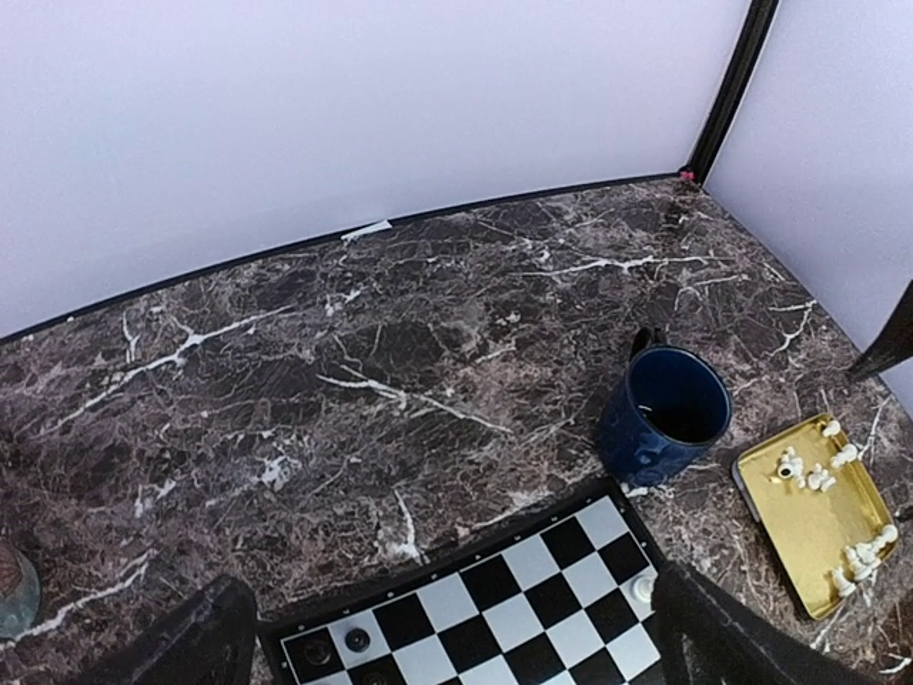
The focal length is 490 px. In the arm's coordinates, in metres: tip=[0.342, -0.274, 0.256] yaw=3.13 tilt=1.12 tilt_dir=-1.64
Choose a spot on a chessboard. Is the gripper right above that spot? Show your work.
Chessboard: pixel (537, 605)
Where the gripper would land: (417, 661)
Gap right in the image ≈ 0.080 m
Gap up in the image ≈ 0.037 m
Image right, in the arm's axes = (cos(yaw), sin(yaw)) = (cos(3.13), sin(3.13)) = (-1.000, 0.012)
Image up, in the arm's axes = (-sin(yaw), cos(yaw)) = (-0.012, -1.000)
Move = gap right × image right + gap up × image up = 0.080 × (-1.000, 0.012) + 0.037 × (-0.012, -1.000) = (-0.080, -0.036) m
Goal = tip + move = (0.342, -0.274) + (-0.080, -0.036) = (0.262, -0.310) m
Distance to move = √((-0.080)² + (-0.036)²) = 0.088 m
Lined up (within 0.02 m)? 0.088 ≥ 0.02, so no
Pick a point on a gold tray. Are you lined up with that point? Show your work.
Gold tray: pixel (809, 524)
Where the gripper would land: (417, 661)
Gap right in the image ≈ 0.361 m
Gap up in the image ≈ 0.074 m
Image right, in the arm's axes = (cos(yaw), sin(yaw)) = (cos(3.13), sin(3.13)) = (-1.000, 0.012)
Image up, in the arm's axes = (-sin(yaw), cos(yaw)) = (-0.012, -1.000)
Move = gap right × image right + gap up × image up = 0.361 × (-1.000, 0.012) + 0.074 × (-0.012, -1.000) = (-0.362, -0.070) m
Goal = tip + move = (0.342, -0.274) + (-0.362, -0.070) = (-0.020, -0.344) m
Distance to move = √((-0.362)² + (-0.070)²) = 0.369 m
Lined up (within 0.02 m)? 0.369 ≥ 0.02, so no
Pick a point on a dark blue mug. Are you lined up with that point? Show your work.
Dark blue mug: pixel (666, 410)
Where the gripper would land: (417, 661)
Gap right in the image ≈ 0.212 m
Gap up in the image ≈ 0.190 m
Image right, in the arm's axes = (cos(yaw), sin(yaw)) = (cos(3.13), sin(3.13)) = (-1.000, 0.012)
Image up, in the arm's axes = (-sin(yaw), cos(yaw)) = (-0.012, -1.000)
Move = gap right × image right + gap up × image up = 0.212 × (-1.000, 0.012) + 0.190 × (-0.012, -1.000) = (-0.214, -0.187) m
Goal = tip + move = (0.342, -0.274) + (-0.214, -0.187) = (0.128, -0.461) m
Distance to move = √((-0.214)² + (-0.187)²) = 0.284 m
Lined up (within 0.02 m)? 0.284 ≥ 0.02, so no
